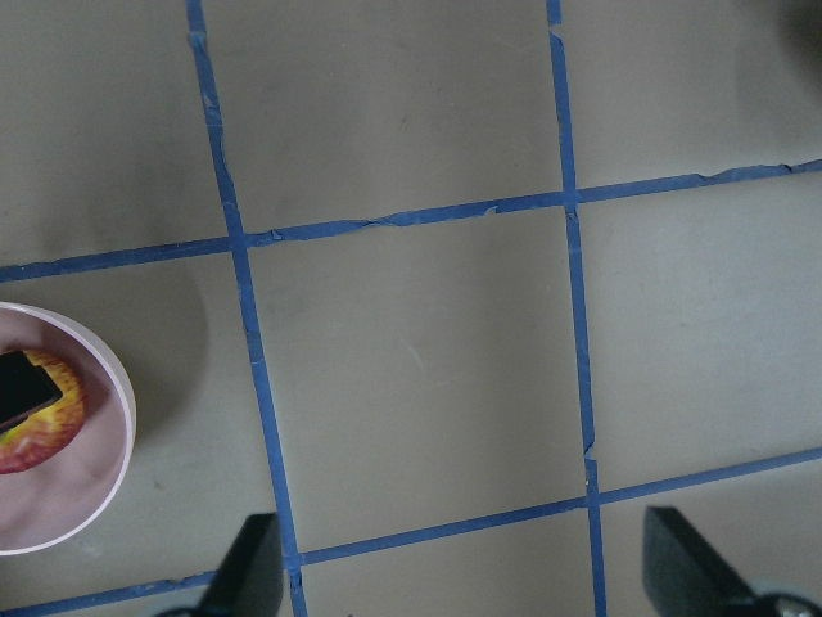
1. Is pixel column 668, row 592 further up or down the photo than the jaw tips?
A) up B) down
B
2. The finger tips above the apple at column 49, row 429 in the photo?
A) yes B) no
B
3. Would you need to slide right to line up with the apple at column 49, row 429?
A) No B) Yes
A
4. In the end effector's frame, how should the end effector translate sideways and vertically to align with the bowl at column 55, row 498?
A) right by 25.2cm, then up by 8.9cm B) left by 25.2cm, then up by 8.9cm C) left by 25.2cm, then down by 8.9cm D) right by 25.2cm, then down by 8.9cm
C
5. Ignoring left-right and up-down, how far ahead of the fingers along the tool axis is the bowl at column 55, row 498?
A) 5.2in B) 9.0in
B
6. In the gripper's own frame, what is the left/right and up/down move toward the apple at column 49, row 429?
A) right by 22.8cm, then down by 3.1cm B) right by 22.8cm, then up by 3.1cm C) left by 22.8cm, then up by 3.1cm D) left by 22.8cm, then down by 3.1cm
D
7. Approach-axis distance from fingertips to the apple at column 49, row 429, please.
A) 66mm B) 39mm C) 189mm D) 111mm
C
